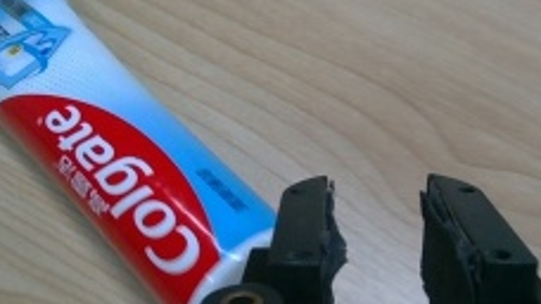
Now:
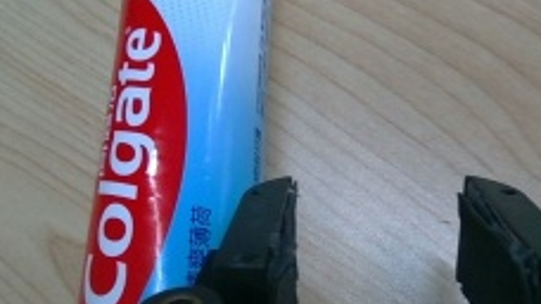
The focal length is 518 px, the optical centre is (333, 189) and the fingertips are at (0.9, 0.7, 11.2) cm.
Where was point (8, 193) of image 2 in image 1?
out of view
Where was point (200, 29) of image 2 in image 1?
[108, 88]
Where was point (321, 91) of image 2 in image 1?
[218, 148]
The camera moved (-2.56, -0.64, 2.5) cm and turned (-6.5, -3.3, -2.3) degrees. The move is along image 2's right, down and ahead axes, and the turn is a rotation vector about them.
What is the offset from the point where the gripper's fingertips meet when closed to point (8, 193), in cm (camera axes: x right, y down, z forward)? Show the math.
Same point in image 1: out of view, so can't triangulate
Depth by eye ~ 15.2 cm
Right of the camera = (x - centre x) * depth / focal length = (8 - 333) * 15.2 / 518 = -9.5 cm
Down from the camera = (y - centre y) * depth / focal length = (193 - 189) * 15.2 / 518 = 0.1 cm
Offset = (right, down, depth) - fingertips = (-9.5, 0.1, 15.2) - (0.9, 0.7, 11.2) = (-10.4, -0.6, 4.0) cm
Would closing now pinch that exact spot? no
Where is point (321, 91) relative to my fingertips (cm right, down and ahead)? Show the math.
Same point in image 1: (218, 148)
Lens distortion: small
Without the rotation = (218, 148) rotated by (6.5, 3.3, 2.3) degrees = (250, 85)
Parallax in x = 250 - 321 = -71 px
Pixels from centre = 250 - 333 = -83 px
Depth = (focal length * move right - pixels from centre * move ahead) / parallax = (518 * (-2.56) - (-83) * 2.5) / (-71) = (-1326.08 - (-207.5)) / (-71) = -1118.58 / (-71) = 15.8 cm
Right of the camera = (x - centre x) * depth / focal length = (321 - 333) * 15.8 / 518 = -0.4 cm
Down from the camera = (y - centre y) * depth / focal length = (91 - 189) * 15.8 / 518 = -3.0 cm
Offset = (right, down, depth) - fingertips = (-0.4, -3.0, 15.8) - (0.9, 0.7, 11.2) = (-1.3, -3.7, 4.6) cm
Would closing now pinch that exact spot? no
